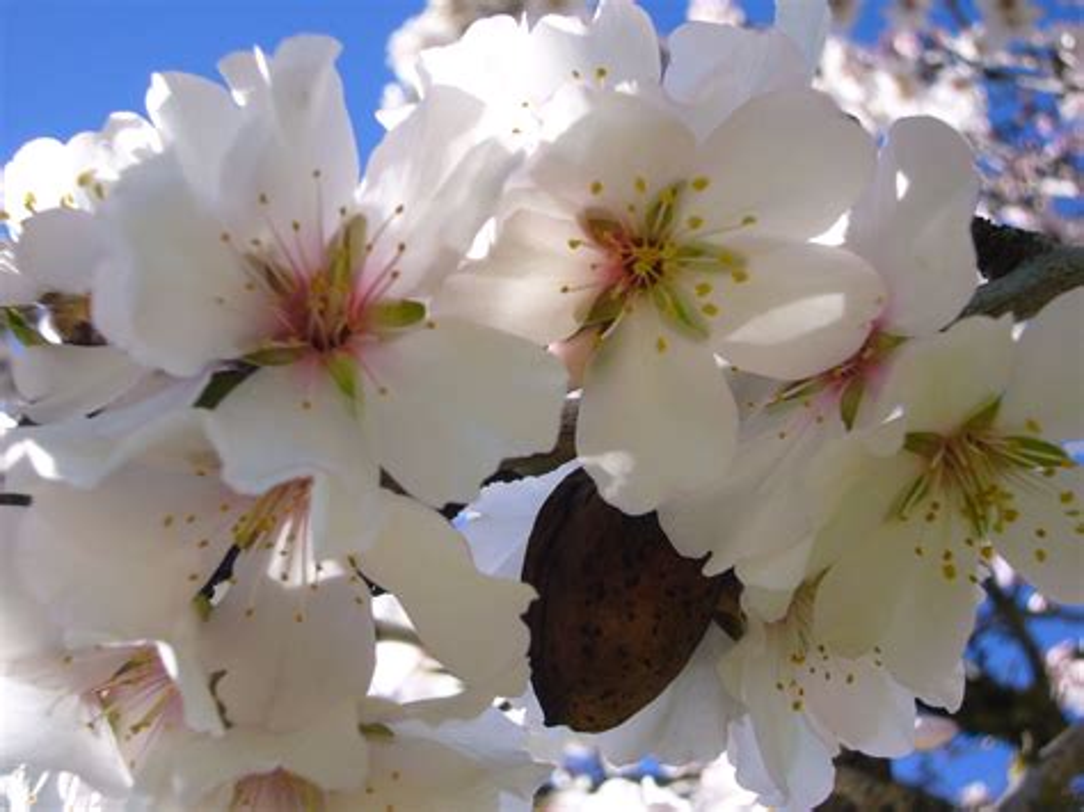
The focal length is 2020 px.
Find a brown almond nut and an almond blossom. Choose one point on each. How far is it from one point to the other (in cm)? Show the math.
Brown almond nut: at (611, 609), depth ≈ 22.2 cm
Almond blossom: at (321, 284), depth ≈ 21.4 cm
Gap across the image ≈ 4.7 cm
Depth gap = 22.2 - 21.4 = 0.8 cm
Straight-line distance = sqrt(gap across the image^2 + depth gap^2) = sqrt(4.7^2 + 0.8^2) = 4.8 cm
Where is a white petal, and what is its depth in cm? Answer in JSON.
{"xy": [120, 550], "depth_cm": 20.5}
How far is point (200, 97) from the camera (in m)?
0.205
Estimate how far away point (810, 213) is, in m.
0.214
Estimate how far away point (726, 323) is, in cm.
21.6
